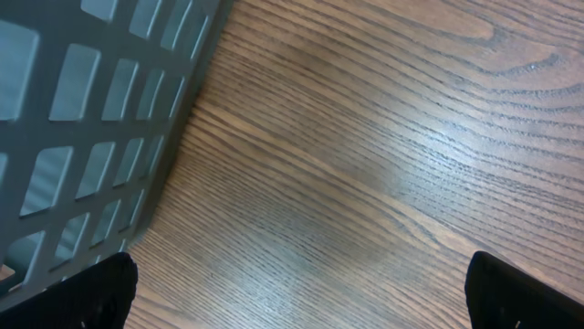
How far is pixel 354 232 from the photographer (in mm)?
209

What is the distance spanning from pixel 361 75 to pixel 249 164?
100mm

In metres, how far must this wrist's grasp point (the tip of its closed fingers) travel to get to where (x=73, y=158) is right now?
0.093

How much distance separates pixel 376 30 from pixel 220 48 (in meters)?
0.109

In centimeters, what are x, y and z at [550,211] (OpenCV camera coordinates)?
(16.3, 2.9, 18.5)

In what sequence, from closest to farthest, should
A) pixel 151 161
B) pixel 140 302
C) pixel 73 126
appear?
pixel 73 126
pixel 151 161
pixel 140 302

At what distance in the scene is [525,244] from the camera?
0.623 feet

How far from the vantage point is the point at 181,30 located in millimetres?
148

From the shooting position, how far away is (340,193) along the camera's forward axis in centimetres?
20.8

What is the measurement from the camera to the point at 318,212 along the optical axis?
213 mm

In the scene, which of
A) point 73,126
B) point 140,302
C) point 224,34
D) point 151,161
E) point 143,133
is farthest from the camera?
point 140,302

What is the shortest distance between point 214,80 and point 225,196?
86mm

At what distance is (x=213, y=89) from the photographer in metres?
0.218

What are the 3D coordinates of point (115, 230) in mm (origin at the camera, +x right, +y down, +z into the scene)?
(-104, 38, 172)

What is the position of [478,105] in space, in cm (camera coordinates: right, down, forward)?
(11.8, -3.8, 18.7)

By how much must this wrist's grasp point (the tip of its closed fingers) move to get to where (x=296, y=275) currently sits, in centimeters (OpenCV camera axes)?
(0.3, 4.8, 12.5)

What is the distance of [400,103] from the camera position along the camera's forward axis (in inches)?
7.70

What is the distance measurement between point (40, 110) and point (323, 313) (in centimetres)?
20.7

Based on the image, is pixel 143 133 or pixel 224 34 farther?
pixel 224 34

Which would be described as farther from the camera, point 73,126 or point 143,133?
point 143,133

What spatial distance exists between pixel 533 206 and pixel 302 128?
15.7 cm

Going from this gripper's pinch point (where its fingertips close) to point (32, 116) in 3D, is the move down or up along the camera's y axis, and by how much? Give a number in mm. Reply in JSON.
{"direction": "up", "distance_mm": 49}

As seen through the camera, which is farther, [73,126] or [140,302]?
[140,302]

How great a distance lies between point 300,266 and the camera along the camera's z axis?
0.219m

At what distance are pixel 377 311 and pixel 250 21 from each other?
8.86 inches

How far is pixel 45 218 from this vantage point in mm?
112

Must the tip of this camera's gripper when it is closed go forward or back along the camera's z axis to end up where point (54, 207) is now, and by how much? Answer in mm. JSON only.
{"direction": "forward", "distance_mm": 20}
